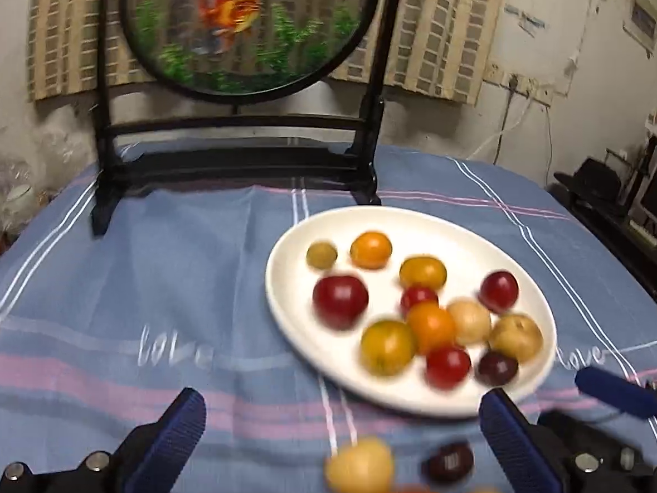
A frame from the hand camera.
Would swinging the camera left bring the tan fruit at (x=515, y=334) closer to the middle of the image?
No
Between the pale yellow fruit at (x=361, y=470) and the tan fruit at (x=515, y=334), which has the larger pixel column number, counting from the image's left edge: the tan fruit at (x=515, y=334) or the pale yellow fruit at (x=361, y=470)?
The tan fruit
Dragging both straight at the camera, does the tan fruit at (x=515, y=334) reach it after the pale yellow fruit at (x=361, y=470)?
Yes
Suppose someone stood far beyond both objects, looking straight back toward the camera. Which would be farther from them, the large orange at (x=370, y=251) or the pale yellow fruit at (x=361, y=470)?
The pale yellow fruit
